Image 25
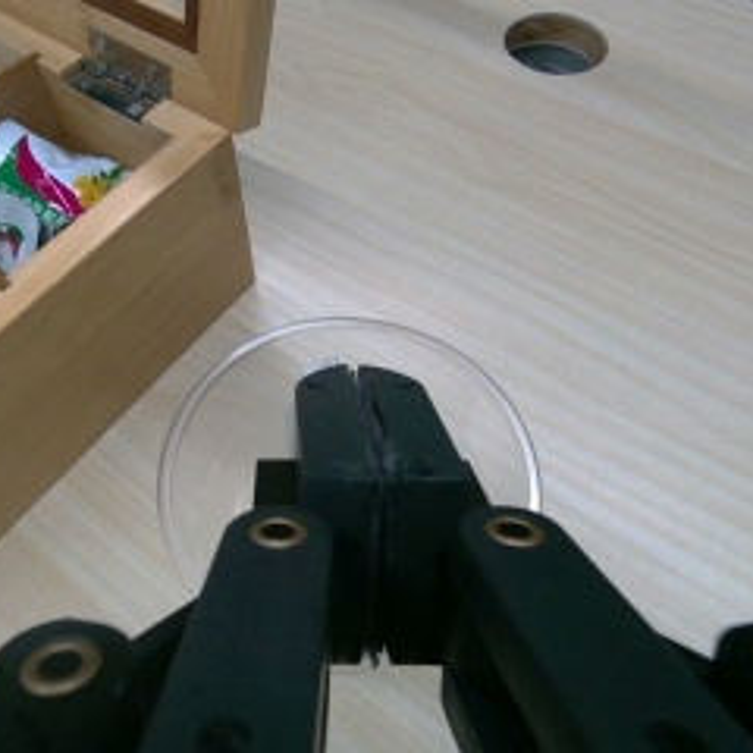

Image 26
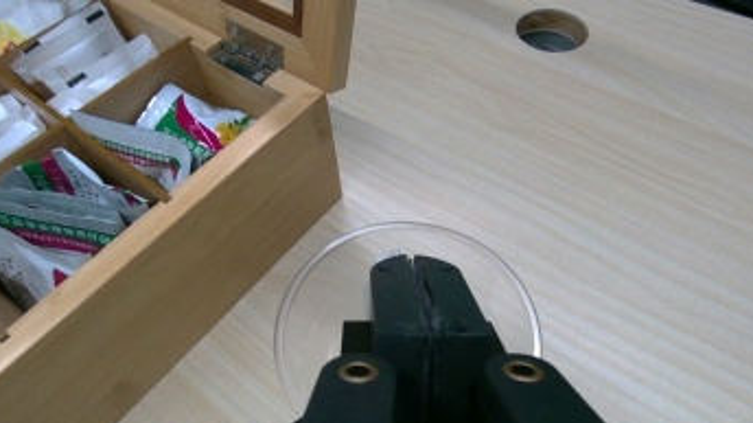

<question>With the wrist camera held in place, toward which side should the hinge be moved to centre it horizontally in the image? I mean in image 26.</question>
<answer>Right</answer>
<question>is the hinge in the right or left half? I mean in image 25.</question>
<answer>Left</answer>
